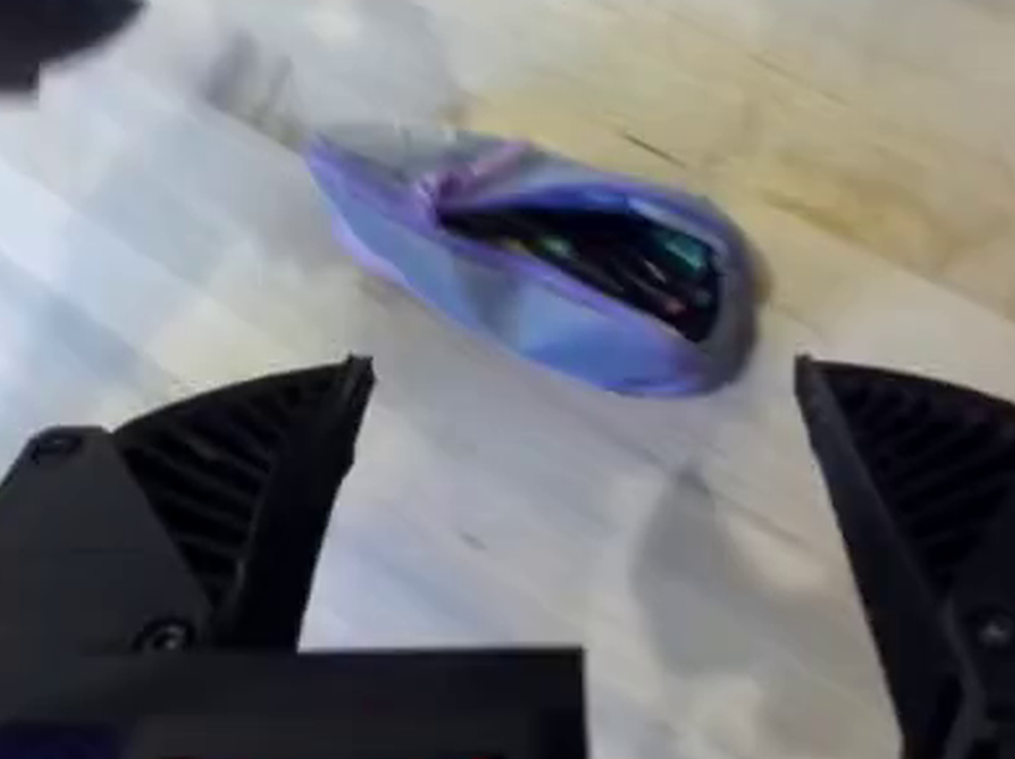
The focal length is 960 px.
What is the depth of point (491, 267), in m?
0.40
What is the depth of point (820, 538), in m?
0.42
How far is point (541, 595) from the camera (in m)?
0.45
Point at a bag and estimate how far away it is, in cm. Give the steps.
Position in the image: (575, 259)
Edges: (321, 190), (752, 323)
Span in pixels = √((752 − 321)² + (323 − 190)²) = 451 px
Physical span ≈ 20.7 cm
Distance from the camera = focal length × physical span ÷ span in pixels = 960 × 20.7 ÷ 451 = 44.1 cm
